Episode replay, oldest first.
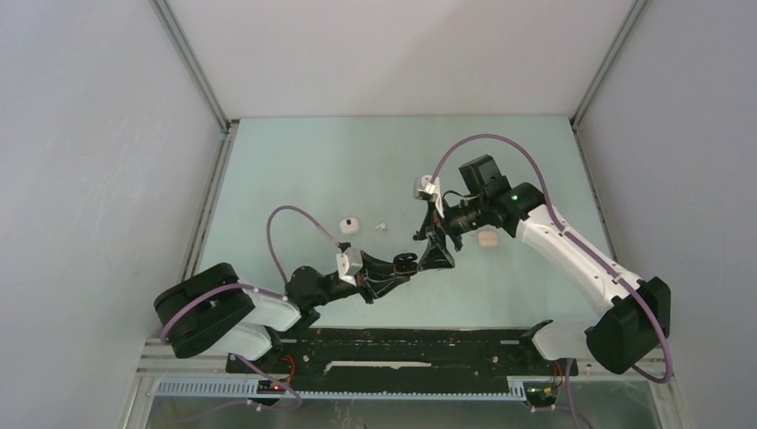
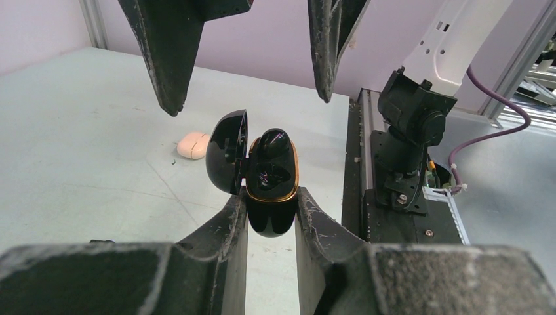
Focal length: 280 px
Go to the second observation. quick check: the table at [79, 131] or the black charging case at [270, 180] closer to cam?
The black charging case
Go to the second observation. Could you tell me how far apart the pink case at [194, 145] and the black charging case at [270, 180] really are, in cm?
32.5 cm
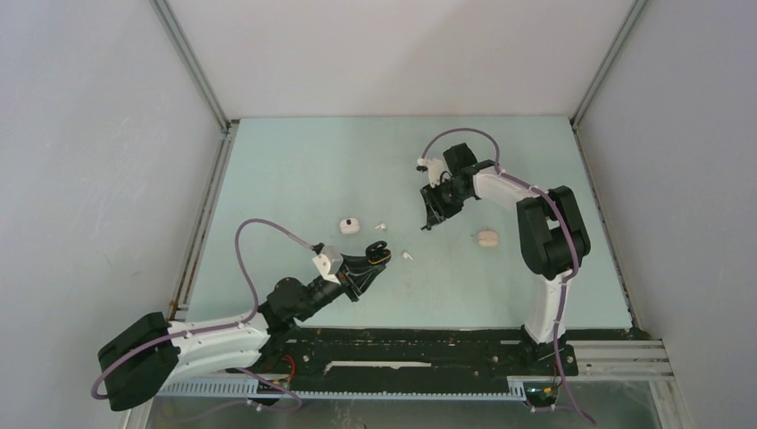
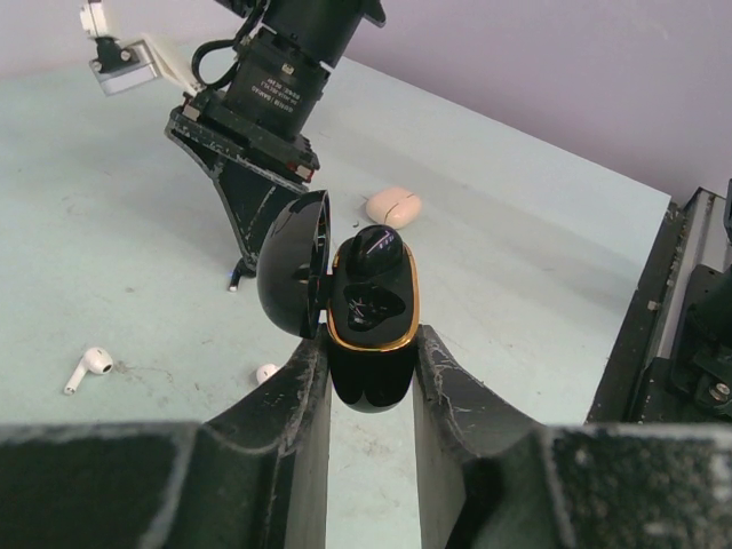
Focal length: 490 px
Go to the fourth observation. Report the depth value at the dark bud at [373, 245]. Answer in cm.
13.3 cm
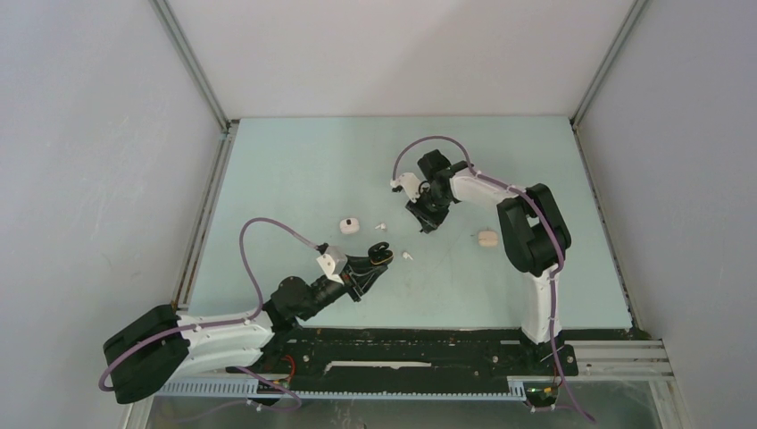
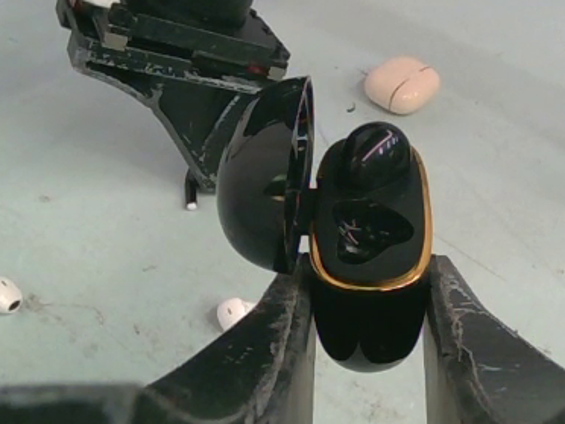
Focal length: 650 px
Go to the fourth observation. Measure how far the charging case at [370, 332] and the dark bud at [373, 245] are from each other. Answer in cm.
2.8 cm
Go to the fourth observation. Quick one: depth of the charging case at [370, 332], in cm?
11.6 cm
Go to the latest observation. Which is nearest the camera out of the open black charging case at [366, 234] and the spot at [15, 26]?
The open black charging case at [366, 234]
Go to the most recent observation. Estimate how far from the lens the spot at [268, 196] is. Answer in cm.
11.2 cm
